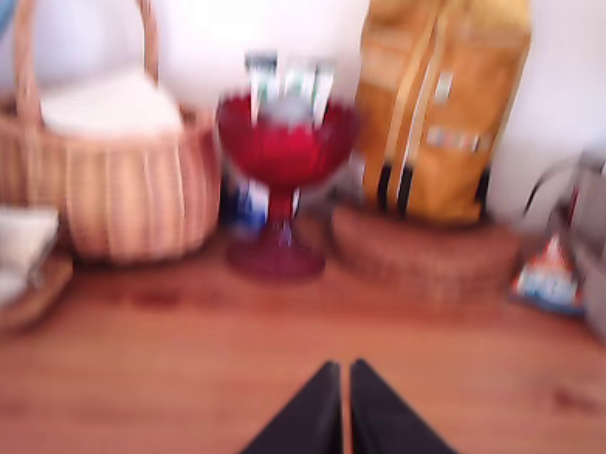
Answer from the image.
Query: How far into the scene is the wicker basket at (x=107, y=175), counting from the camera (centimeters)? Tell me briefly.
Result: Roughly 57.9 cm.
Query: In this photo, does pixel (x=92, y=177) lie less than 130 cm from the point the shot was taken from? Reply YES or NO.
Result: YES
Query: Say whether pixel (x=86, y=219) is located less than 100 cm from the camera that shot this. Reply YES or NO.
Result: YES
